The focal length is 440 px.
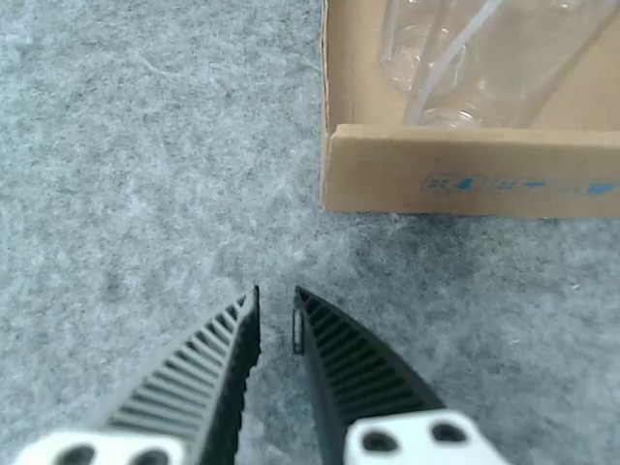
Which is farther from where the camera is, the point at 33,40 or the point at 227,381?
the point at 33,40

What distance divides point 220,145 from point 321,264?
6.7 centimetres

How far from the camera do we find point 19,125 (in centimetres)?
18.9

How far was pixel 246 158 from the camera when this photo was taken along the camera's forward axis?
0.602ft

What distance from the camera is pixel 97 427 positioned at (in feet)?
0.259

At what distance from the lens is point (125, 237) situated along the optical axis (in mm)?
175

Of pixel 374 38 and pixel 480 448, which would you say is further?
pixel 374 38

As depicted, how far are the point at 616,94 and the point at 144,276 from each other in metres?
0.218

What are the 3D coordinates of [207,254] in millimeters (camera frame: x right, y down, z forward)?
(-40, 7, 172)

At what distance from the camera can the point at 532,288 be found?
163 millimetres

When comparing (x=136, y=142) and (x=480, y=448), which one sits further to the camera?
(x=136, y=142)

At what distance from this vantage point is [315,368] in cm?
10.1

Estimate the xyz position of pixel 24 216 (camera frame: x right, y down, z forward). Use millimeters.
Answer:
(-113, -8, 175)

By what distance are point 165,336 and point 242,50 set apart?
129 millimetres

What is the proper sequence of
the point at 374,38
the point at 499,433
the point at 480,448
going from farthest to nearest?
the point at 374,38
the point at 499,433
the point at 480,448

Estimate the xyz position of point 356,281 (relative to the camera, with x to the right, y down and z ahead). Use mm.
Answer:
(18, 17, 166)

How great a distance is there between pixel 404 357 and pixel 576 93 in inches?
5.64

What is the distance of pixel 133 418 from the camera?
0.081m

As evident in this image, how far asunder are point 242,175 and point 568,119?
14.4 cm

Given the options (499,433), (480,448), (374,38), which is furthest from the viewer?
(374,38)

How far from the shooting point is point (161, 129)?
18.9 cm

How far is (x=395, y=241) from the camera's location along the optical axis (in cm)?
17.0

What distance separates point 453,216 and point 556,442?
86mm
